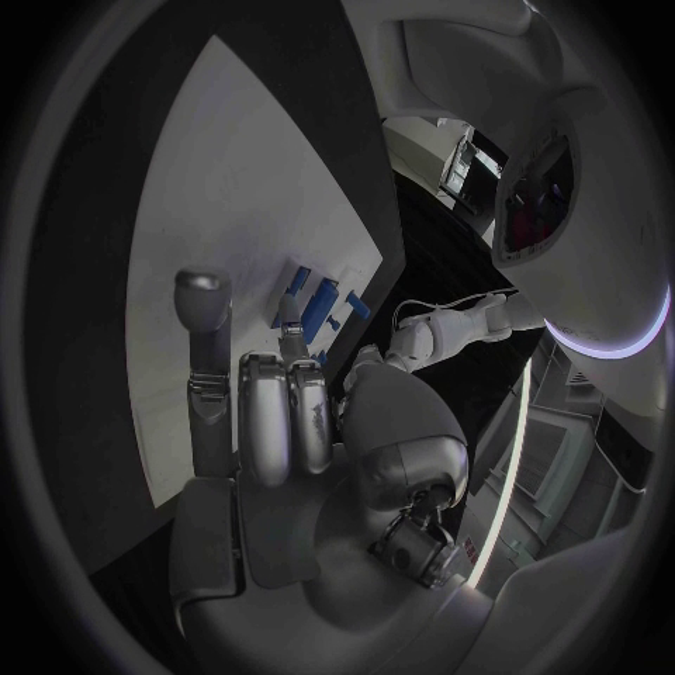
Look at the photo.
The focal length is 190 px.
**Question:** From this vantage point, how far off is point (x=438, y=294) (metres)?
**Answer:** 1.362 metres from the camera.

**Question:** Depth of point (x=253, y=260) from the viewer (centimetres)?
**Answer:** Around 12.5 centimetres.

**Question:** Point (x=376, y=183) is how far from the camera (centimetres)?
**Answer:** Looks like 20.0 centimetres.

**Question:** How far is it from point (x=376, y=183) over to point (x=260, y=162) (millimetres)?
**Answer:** Estimated: 164 millimetres.

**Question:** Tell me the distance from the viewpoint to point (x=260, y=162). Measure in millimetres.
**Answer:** Roughly 86 millimetres from the viewpoint.

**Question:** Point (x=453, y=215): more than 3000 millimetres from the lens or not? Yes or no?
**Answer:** No

